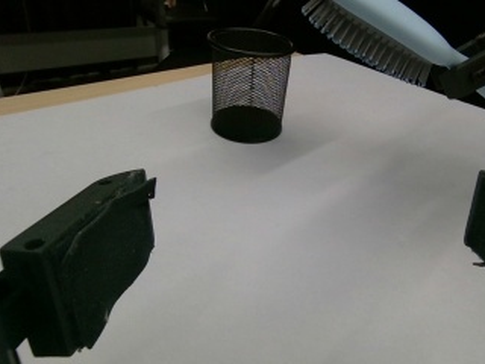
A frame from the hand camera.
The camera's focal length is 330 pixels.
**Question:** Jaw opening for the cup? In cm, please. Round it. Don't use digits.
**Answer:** eight centimetres

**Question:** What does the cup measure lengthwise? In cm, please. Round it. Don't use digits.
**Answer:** thirteen centimetres

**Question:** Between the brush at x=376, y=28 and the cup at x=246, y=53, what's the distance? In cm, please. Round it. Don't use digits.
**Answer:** twelve centimetres

